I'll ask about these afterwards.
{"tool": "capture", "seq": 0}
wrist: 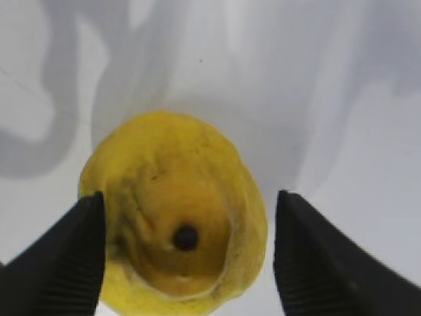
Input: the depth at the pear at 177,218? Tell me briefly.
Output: 12.6cm or so.
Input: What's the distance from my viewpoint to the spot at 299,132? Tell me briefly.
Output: Somewhere near 19.3cm.
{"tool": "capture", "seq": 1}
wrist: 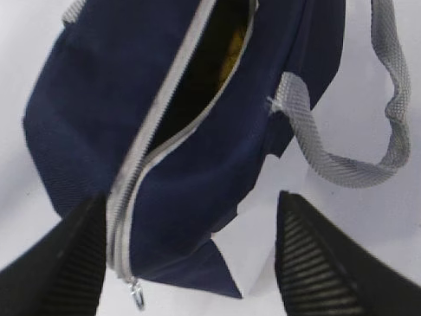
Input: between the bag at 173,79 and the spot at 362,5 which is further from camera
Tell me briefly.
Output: the spot at 362,5
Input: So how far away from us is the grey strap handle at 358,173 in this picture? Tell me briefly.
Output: 23.6cm or so.
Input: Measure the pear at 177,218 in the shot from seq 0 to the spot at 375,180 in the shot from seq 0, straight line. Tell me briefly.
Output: Around 11.5cm.
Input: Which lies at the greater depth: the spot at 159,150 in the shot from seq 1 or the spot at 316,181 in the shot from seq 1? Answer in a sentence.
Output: The farther one is the spot at 316,181 in the shot from seq 1.
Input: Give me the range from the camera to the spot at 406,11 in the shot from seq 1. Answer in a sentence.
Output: That's 44.4cm.
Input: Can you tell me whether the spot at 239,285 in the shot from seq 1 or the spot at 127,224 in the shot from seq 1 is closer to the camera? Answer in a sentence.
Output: The spot at 127,224 in the shot from seq 1 is closer.
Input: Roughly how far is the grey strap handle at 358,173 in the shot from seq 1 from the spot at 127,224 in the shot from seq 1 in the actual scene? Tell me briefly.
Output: ~12.6cm
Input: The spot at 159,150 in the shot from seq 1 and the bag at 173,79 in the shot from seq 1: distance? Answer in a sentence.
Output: I get 3.7cm.
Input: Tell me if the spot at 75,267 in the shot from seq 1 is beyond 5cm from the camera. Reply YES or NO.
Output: YES.
